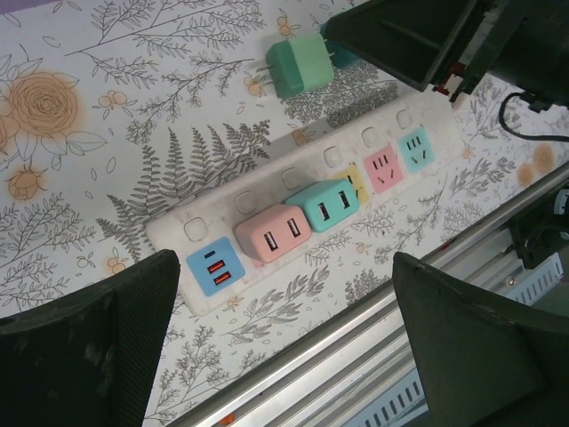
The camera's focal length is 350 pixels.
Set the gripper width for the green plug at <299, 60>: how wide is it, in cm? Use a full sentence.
The real-world width of the green plug at <299, 60> is close to 5.0 cm.

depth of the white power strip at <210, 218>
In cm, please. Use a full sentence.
Judging by eye, the white power strip at <210, 218> is 25.3 cm from the camera.

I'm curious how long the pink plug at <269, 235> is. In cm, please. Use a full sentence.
Judging from the image, the pink plug at <269, 235> is about 4.9 cm long.

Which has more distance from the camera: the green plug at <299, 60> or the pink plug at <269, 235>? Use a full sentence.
As for the pink plug at <269, 235> and the green plug at <299, 60>, the farther away is the green plug.

